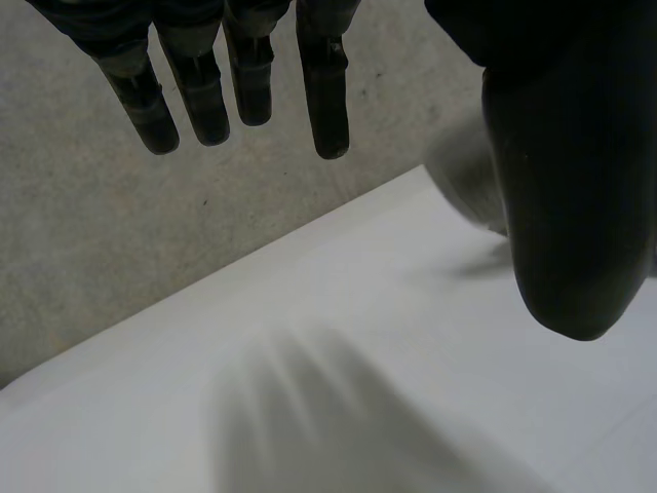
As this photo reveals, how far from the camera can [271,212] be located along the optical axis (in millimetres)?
634

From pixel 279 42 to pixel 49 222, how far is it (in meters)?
0.410

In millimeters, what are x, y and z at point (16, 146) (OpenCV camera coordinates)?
(-395, -131, 505)

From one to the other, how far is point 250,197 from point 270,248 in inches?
3.30

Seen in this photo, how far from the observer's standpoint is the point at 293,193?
2.106 ft

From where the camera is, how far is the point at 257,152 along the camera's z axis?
2.010 feet

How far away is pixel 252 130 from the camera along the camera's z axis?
60.5cm

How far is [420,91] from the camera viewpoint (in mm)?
695

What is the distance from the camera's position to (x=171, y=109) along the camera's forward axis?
562 mm

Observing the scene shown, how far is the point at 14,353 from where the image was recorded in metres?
0.537

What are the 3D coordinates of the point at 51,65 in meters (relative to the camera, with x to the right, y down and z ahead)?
(-0.352, -0.234, 0.506)

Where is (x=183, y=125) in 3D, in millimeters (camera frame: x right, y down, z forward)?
(-208, -177, 571)

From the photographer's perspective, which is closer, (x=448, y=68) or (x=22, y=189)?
(x=22, y=189)

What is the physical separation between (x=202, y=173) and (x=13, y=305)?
0.304 meters

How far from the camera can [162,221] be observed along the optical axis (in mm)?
579

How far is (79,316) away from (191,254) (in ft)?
0.567

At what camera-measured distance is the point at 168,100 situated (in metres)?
0.558

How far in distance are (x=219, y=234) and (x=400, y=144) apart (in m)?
0.343

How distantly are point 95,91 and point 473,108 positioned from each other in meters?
0.614
